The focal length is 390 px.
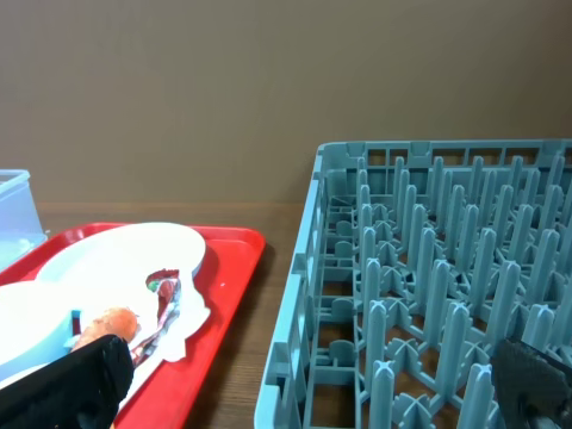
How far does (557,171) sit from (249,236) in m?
0.43

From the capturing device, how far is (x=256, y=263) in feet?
1.57

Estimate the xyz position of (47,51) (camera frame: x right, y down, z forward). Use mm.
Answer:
(-355, -243, 594)

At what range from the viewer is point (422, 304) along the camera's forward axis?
1.196 feet

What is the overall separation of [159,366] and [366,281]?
20.0 cm

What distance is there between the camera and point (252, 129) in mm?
599

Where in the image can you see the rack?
(468,299)

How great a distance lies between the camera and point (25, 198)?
1.683 feet

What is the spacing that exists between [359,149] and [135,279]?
0.35m

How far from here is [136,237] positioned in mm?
533

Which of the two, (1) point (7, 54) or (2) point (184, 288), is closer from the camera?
(2) point (184, 288)

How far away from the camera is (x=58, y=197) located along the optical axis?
70.5 centimetres

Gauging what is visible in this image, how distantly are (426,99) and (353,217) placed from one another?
200 millimetres

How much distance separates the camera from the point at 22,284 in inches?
15.37

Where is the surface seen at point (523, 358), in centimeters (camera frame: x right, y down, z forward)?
(5.1, 3.1, 7.9)

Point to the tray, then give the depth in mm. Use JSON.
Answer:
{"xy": [231, 280], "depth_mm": 446}

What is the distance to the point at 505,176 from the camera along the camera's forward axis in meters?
0.52

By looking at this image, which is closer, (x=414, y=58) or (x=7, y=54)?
(x=414, y=58)
